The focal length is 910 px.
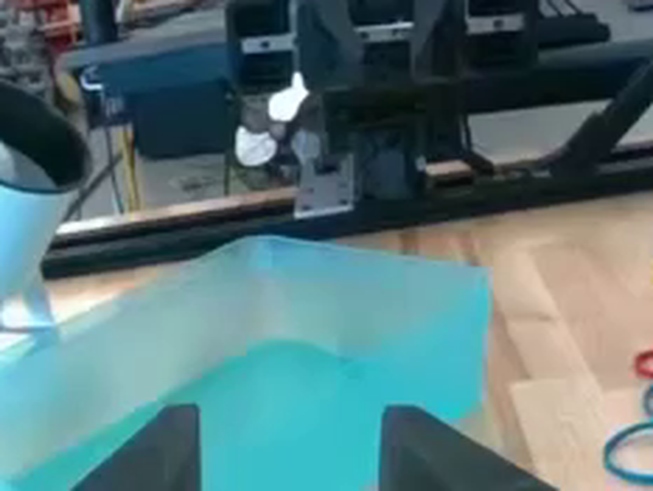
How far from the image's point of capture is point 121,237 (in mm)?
615

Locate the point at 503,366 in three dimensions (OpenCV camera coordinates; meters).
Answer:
(0.074, 0.052, 0.397)

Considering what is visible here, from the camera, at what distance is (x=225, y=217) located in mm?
613

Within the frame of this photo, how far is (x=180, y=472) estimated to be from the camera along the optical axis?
8.4 centimetres

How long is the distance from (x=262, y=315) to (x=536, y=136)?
287 mm

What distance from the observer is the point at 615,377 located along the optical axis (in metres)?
0.379

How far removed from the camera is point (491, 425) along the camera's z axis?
36.1 centimetres

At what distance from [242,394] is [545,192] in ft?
0.798

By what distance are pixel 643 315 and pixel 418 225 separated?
171mm

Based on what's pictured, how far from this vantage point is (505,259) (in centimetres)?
48.7

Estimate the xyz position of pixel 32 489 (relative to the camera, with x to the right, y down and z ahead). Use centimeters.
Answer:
(-12.3, 10.2, 36.3)

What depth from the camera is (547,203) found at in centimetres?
55.4

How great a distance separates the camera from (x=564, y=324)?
42.0cm

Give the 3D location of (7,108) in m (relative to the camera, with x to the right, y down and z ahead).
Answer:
(-0.176, -0.076, 0.484)

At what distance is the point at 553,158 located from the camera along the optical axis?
0.588m
